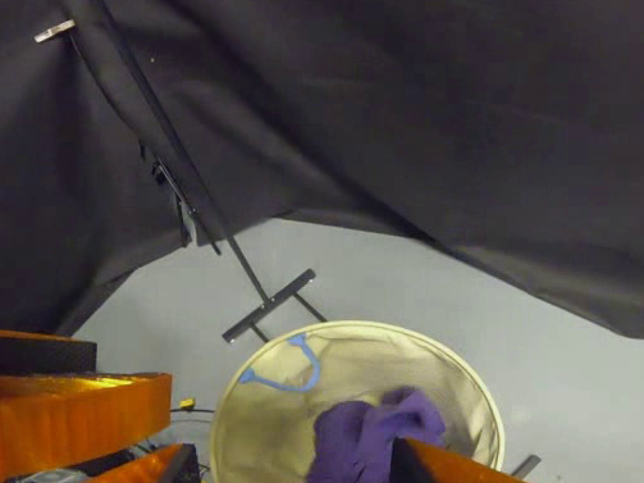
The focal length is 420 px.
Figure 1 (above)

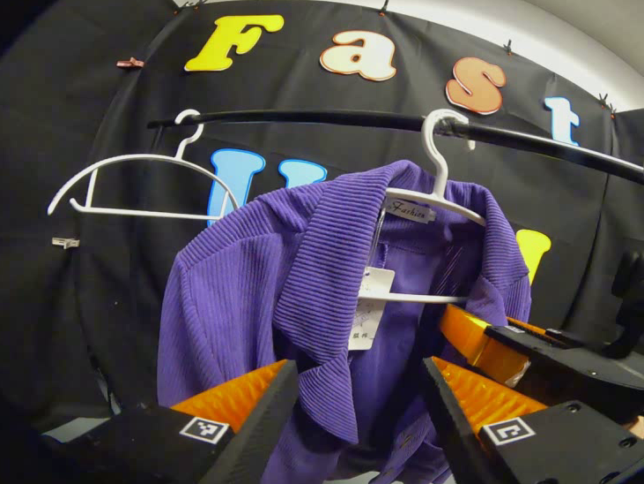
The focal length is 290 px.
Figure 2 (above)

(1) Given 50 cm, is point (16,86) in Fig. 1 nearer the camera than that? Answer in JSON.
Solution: {"estimate": false}
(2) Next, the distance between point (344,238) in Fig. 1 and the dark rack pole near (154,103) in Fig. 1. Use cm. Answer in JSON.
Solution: {"estimate_cm": 75.2}
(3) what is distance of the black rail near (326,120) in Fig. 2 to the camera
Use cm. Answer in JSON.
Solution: {"estimate_cm": 26.6}
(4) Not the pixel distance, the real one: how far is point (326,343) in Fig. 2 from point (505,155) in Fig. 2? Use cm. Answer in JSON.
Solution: {"estimate_cm": 79.5}
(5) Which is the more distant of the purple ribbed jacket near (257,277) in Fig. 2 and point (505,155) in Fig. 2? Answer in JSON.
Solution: {"estimate": "point (505,155) in Fig. 2"}
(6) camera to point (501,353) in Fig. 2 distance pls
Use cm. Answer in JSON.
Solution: {"estimate_cm": 15.3}
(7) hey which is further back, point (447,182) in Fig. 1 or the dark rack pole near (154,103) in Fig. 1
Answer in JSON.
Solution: {"estimate": "point (447,182) in Fig. 1"}
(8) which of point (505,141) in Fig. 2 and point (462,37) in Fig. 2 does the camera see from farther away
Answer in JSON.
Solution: {"estimate": "point (462,37) in Fig. 2"}
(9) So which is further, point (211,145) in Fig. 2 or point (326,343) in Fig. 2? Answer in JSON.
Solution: {"estimate": "point (211,145) in Fig. 2"}
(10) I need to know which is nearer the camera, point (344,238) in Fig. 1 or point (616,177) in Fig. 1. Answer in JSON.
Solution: {"estimate": "point (616,177) in Fig. 1"}
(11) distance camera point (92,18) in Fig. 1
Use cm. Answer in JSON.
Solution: {"estimate_cm": 71.1}
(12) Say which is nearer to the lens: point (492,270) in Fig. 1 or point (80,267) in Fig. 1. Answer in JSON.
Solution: {"estimate": "point (492,270) in Fig. 1"}
